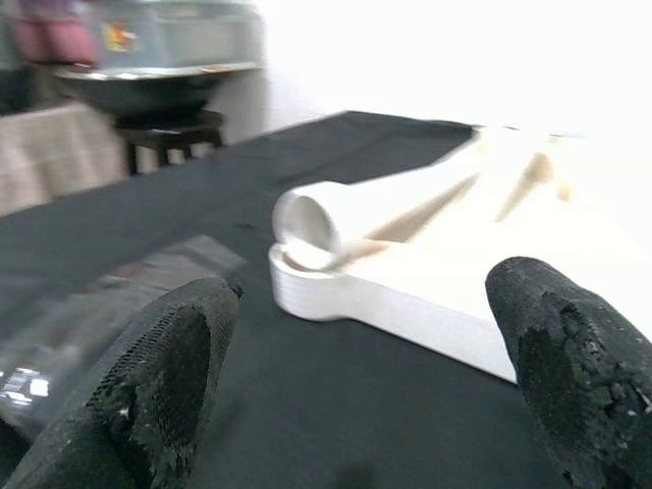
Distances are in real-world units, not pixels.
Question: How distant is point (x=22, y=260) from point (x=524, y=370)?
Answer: ~369 millimeters

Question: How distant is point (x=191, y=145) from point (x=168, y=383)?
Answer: ~955 millimeters

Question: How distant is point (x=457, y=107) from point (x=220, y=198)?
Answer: ~588 millimeters

